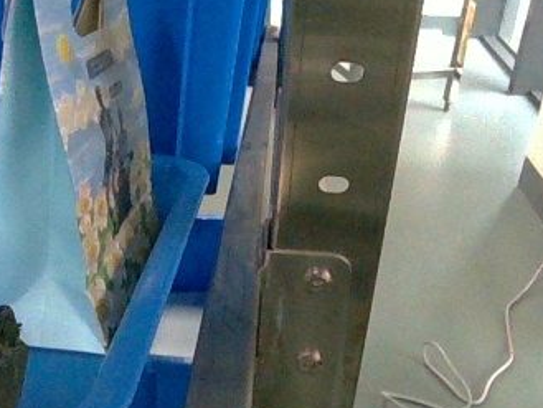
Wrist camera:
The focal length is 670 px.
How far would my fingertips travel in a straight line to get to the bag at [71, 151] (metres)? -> 0.159
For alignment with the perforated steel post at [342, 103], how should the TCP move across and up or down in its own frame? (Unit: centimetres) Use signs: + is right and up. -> [2.7, -3.2]
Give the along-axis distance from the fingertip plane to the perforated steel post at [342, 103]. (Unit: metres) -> 0.162
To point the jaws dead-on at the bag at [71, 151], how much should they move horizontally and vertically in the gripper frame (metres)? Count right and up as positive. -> [-0.073, -0.040]
